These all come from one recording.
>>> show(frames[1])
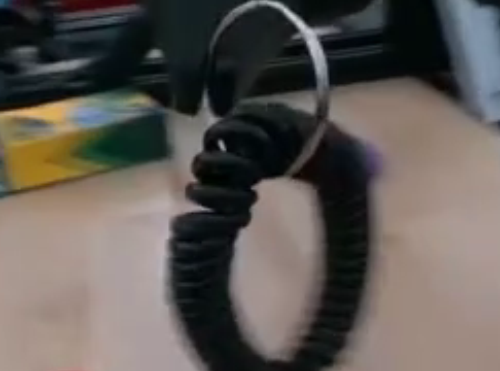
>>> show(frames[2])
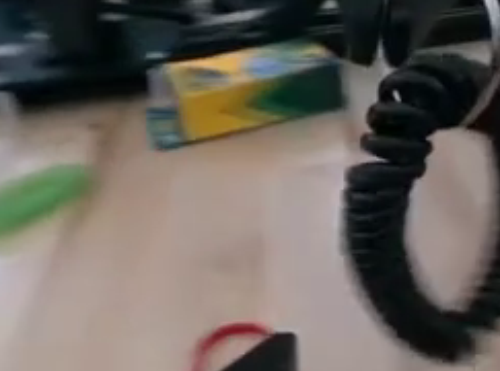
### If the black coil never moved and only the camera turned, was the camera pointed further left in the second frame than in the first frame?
Yes

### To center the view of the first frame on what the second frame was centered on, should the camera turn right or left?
Left

